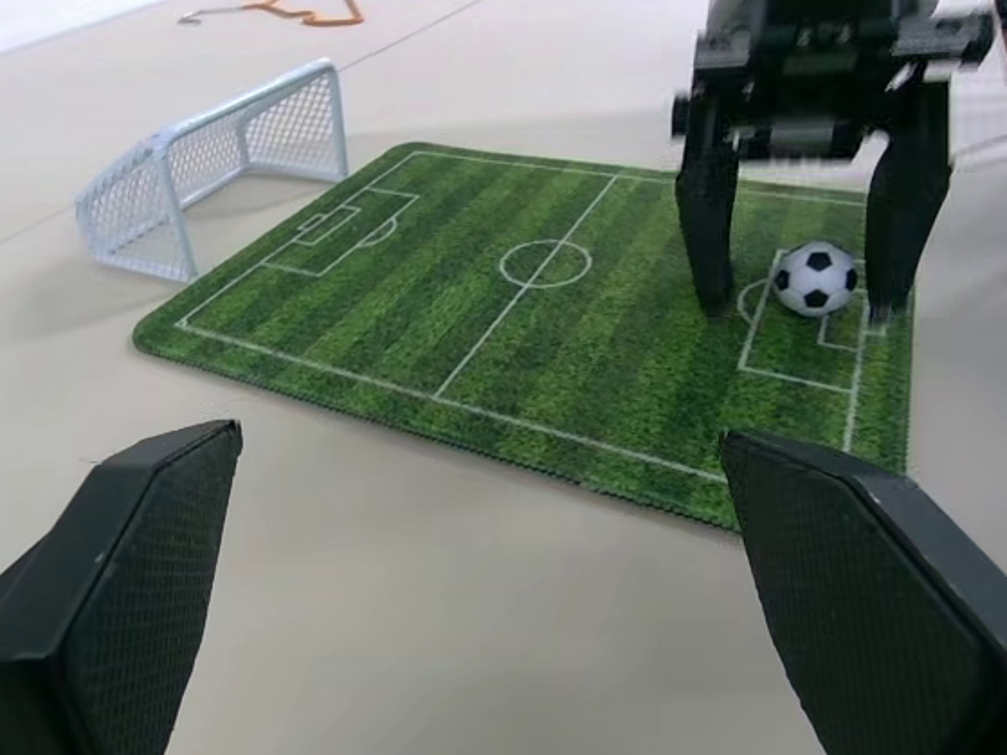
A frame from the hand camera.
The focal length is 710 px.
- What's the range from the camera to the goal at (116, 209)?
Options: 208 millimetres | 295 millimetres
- 295 millimetres
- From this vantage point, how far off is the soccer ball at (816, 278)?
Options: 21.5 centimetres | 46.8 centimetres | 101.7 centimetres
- 21.5 centimetres
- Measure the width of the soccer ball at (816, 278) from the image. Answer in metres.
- 0.023 metres
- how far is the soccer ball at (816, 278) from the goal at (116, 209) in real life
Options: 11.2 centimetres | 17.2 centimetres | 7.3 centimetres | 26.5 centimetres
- 26.5 centimetres
